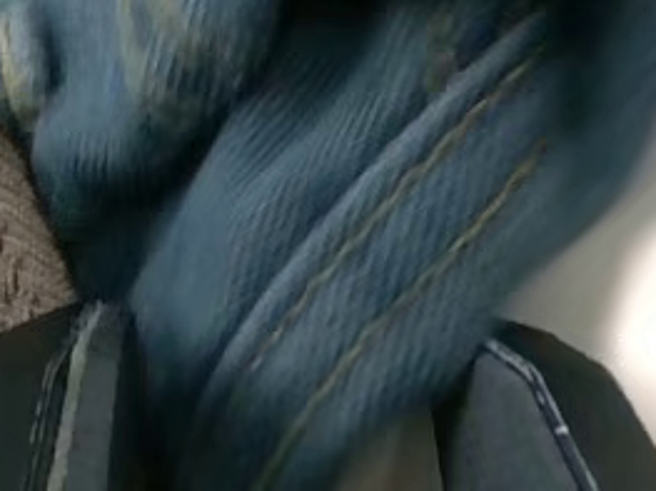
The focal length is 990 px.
depth order point (98, 100) vs point (16, 449) - farther: point (98, 100)
point (73, 38) depth (from camera): 0.095 m
point (68, 479) distance to camera: 0.063 m
point (285, 409) distance from lens: 0.083 m
lens-to-point (260, 352) distance: 0.083 m
distance camera to point (395, 153): 0.080 m
estimated 3D distance, point (395, 153) to point (16, 449): 0.037 m
estimated 3D distance, point (285, 409) to point (98, 100): 0.034 m
